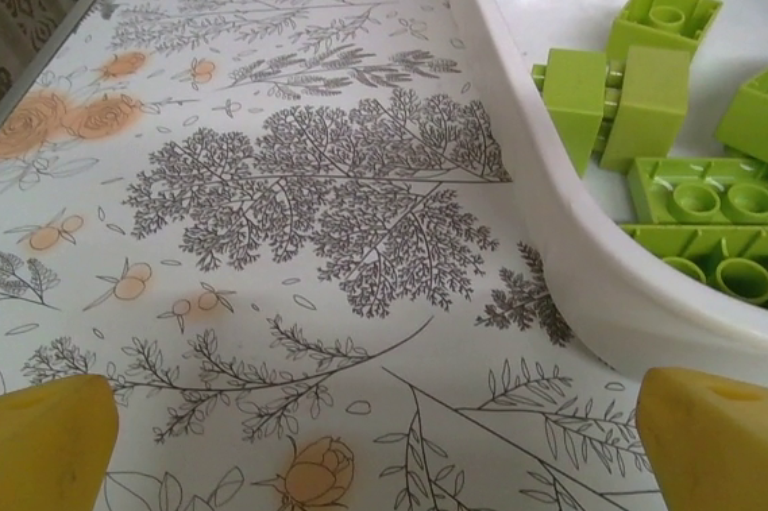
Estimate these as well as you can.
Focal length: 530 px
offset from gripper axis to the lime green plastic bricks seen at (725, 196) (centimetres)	right: 11.0 and up: 0.3
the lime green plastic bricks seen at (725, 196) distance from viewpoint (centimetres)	16.2
